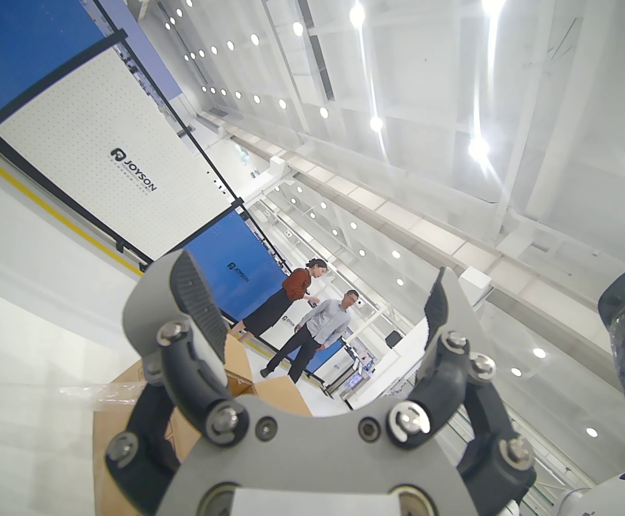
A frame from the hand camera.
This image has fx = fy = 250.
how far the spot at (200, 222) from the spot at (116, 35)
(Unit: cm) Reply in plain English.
A straight line from the spot at (200, 222) to the spot at (116, 35) would be 149.8 cm long.
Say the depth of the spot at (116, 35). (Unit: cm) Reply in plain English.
From where the picture was taken, the spot at (116, 35) is about 148.4 cm away.
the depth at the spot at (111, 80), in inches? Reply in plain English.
The distance from the camera to the spot at (111, 80) is 62.7 in.
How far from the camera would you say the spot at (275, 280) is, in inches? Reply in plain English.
The range from the camera to the spot at (275, 280) is 136.5 in.
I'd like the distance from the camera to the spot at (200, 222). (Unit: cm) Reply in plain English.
From the viewpoint of this photo, the spot at (200, 222) is 248.1 cm away.
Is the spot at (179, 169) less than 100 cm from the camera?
No.
